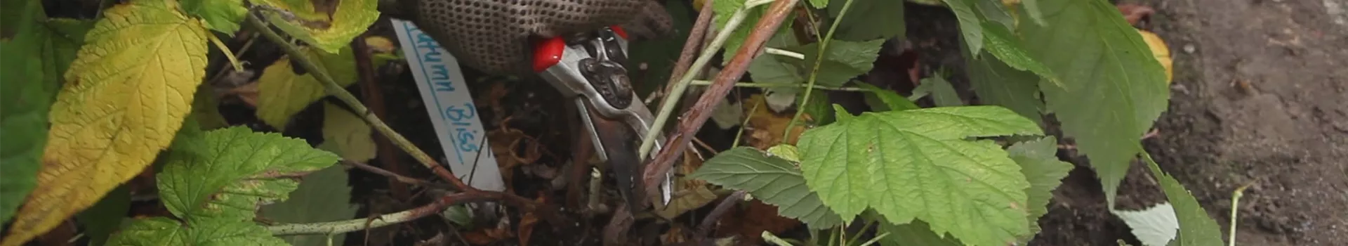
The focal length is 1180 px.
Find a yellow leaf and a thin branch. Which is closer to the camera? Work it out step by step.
Yellow leaf: at (298, 87), depth ~ 75.1 cm
Thin branch: at (386, 127), depth ~ 67.8 cm
Compare the depths: 67.8 < 75.1
Closer to the camera: thin branch
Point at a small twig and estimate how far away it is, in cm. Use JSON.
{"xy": [383, 218], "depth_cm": 63.6}
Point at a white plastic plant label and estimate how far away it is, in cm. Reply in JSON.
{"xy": [449, 108], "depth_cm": 75.5}
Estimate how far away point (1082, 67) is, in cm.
70.0
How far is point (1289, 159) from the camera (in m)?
0.803
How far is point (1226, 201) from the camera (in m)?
0.792
